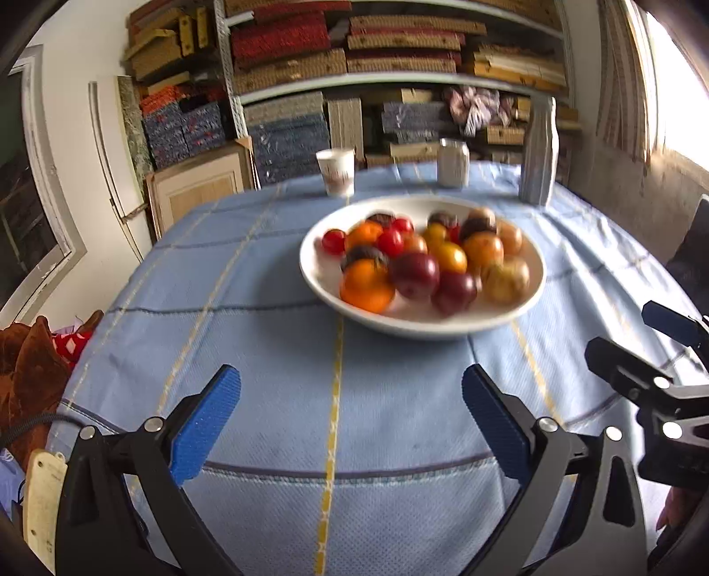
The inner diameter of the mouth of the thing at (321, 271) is 23.5 centimeters.
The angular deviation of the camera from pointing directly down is 51°.
